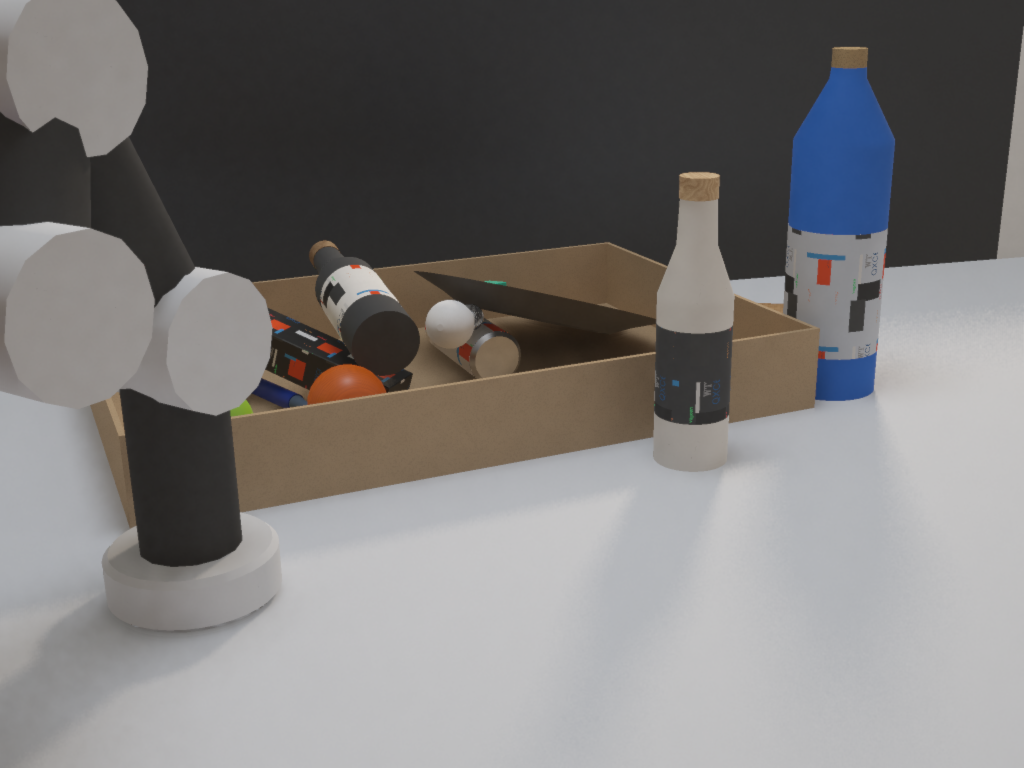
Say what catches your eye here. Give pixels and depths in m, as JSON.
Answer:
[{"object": "bottle", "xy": [363, 311], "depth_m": 1.031}]

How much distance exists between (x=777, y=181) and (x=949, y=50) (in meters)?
0.31

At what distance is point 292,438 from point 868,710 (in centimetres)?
45.7

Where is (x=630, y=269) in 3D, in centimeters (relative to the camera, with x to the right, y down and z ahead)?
(13.4, -13.0, 138.1)

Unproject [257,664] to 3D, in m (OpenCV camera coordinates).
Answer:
(-0.149, 0.164, 0.713)

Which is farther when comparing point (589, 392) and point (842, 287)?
point (842, 287)

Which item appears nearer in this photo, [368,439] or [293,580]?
[293,580]

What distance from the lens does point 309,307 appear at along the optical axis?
1.30m

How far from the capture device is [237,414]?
93.8 cm

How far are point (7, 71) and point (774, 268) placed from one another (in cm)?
135.7

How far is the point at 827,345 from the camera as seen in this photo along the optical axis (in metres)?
1.11

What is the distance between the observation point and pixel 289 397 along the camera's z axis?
110.1 cm

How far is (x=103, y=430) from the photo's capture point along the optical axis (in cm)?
101.0

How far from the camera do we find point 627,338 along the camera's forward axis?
1310mm

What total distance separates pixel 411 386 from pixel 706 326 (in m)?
0.34

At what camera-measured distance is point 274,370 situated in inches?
43.50

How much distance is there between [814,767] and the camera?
2.015ft
